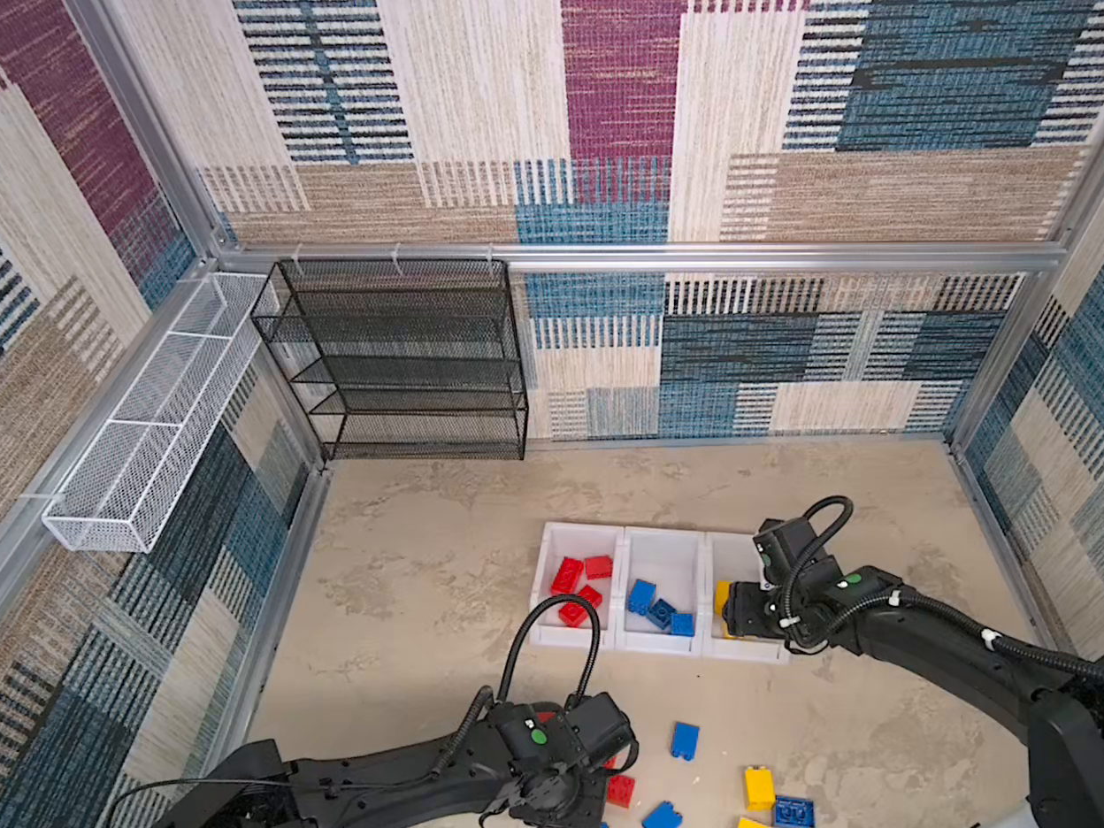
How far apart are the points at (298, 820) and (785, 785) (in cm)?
61.1
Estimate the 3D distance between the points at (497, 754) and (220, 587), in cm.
62.7
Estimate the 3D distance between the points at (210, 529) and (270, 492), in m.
0.174
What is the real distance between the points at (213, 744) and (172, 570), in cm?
26.3
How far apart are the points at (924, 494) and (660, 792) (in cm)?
67.8
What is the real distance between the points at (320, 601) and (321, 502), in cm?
21.9
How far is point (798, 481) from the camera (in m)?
1.176
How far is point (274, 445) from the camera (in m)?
1.132
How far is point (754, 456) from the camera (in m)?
1.214
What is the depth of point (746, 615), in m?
0.808
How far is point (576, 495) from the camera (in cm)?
115.7
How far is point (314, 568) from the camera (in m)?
1.080
